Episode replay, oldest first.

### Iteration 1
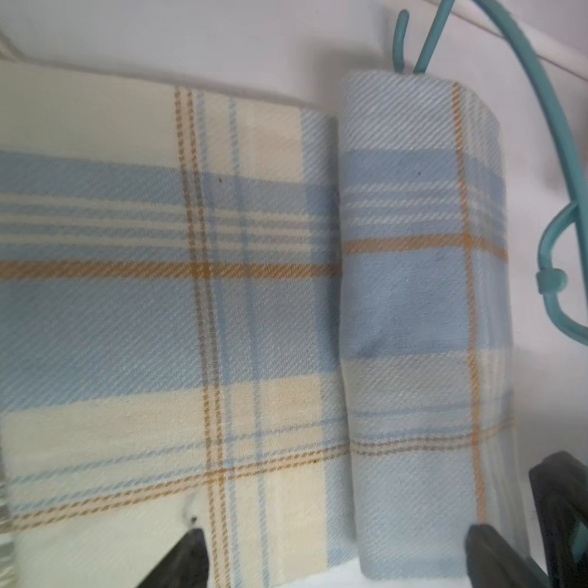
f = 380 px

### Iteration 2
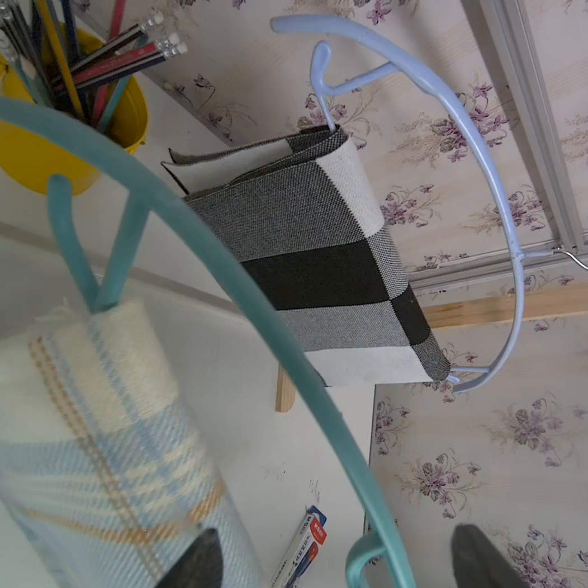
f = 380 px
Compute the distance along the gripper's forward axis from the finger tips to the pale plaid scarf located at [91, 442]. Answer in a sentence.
Along the tool axis, the pale plaid scarf located at [91, 442] sits beyond the tool tip by 5.0 cm.
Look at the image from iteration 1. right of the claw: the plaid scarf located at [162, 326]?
no
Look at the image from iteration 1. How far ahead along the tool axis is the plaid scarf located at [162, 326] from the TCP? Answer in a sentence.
The axial distance from the jaws to the plaid scarf located at [162, 326] is 10.5 cm.
